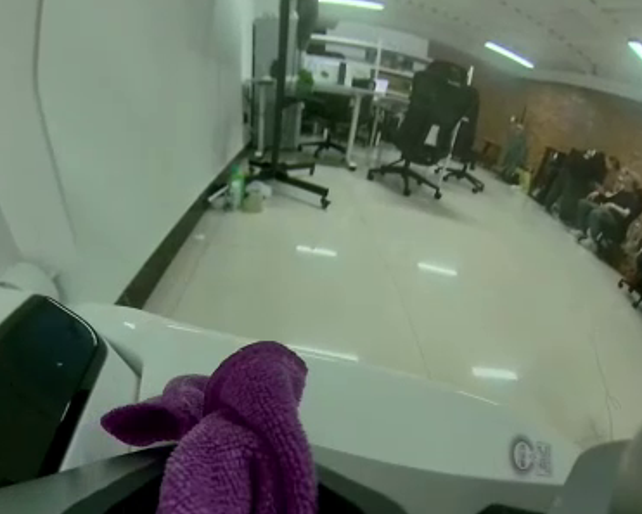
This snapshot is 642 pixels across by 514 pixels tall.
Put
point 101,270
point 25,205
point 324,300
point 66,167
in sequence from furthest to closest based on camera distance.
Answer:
1. point 324,300
2. point 101,270
3. point 66,167
4. point 25,205

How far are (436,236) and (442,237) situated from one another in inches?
1.40

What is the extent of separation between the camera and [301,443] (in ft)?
0.202

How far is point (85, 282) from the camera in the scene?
38.8 cm

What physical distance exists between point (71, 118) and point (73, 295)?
0.350m

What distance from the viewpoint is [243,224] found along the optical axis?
1287mm

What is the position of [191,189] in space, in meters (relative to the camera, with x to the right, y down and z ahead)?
(-0.549, -0.320, 1.062)

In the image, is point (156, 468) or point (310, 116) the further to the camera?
point (310, 116)

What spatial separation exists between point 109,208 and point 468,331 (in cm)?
120.8

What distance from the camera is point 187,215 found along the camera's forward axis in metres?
1.073

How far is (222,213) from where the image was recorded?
1.347m

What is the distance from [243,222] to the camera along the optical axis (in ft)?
4.287

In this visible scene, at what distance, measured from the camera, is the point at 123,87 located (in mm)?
489

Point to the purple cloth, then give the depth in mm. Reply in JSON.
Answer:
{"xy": [241, 511], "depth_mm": 44}

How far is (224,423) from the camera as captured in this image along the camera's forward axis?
0.197 ft

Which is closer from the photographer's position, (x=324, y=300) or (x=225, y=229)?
(x=324, y=300)

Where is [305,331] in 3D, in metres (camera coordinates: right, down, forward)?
(-0.041, 0.222, 0.773)

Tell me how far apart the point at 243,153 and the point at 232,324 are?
2097 millimetres
